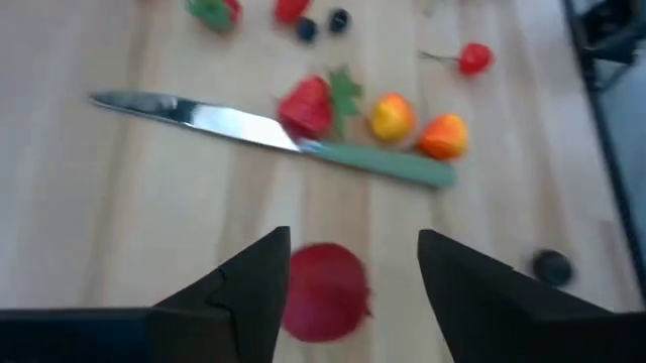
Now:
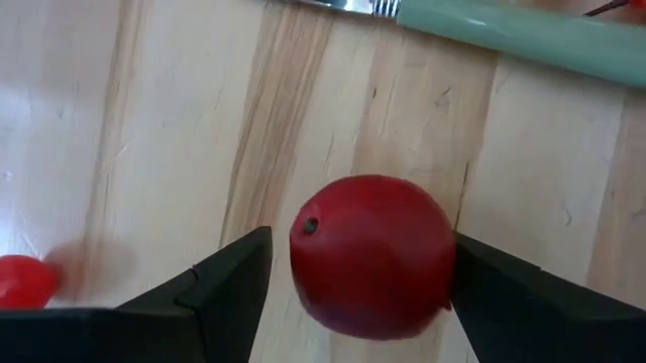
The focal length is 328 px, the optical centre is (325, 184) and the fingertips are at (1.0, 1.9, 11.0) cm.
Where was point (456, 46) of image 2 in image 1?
[347, 168]
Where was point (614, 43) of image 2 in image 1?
[419, 166]
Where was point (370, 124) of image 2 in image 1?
[308, 211]
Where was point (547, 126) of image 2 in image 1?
[399, 209]
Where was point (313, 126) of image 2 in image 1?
[273, 214]
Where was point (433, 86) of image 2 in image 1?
[339, 189]
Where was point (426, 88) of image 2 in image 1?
[335, 190]
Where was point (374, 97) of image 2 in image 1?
[308, 196]
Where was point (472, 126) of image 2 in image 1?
[362, 211]
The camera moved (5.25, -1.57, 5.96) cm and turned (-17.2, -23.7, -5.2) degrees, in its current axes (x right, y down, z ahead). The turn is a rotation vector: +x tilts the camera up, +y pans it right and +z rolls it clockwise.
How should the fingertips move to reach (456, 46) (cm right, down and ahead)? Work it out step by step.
Match in image 1: (347, 168)
Lens distortion: small
Corrected for the turn = (347, 168) rotated by (17.2, 23.7, 5.2) degrees = (511, 64)
Shift in x = 511 - 456 = 55 px
Pixels from centre = 511 - 325 = 186 px
Depth = (focal length * move right - pixels from centre * move ahead) / shift = (328 * 5.25 - 186 * 5.96) / 55 = (1722 - 1108.56) / 55 = 613.44 / 55 = 11.2 cm
Right of the camera = (x - centre x) * depth / focal length = (456 - 325) * 11.2 / 328 = 4.5 cm
Down from the camera = (y - centre y) * depth / focal length = (46 - 184) * 11.2 / 328 = -4.7 cm
From the fingertips = (right, down, depth) - fingertips = (4.5, -4.7, 11.2) - (1.0, 1.9, 11.0) = (3.5, -6.6, 0.2) cm
Is that point where the fingertips would close? no
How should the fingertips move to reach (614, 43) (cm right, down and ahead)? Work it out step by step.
Match in image 1: (419, 166)
Lens distortion: small
Corrected for the turn = (419, 166) rotated by (17.2, 23.7, 5.2) degrees = (620, 62)
Shift in y = 62 - 43 = 19 px
Pixels from centre = 62 - 184 = -122 px
Depth = (focal length * move down - pixels from centre * move ahead) / shift = (328 * (-1.57) - (-122) * 5.96) / 19 = (-514.96 - (-727.12)) / 19 = 212.16 / 19 = 11.2 cm
Right of the camera: about 10.0 cm
Down from the camera: about -4.9 cm
From the fingertips = (right, down, depth) - fingertips = (10.0, -4.9, 11.2) - (1.0, 1.9, 11.0) = (9.0, -6.8, 0.2) cm
Is that point where the fingertips would close? no
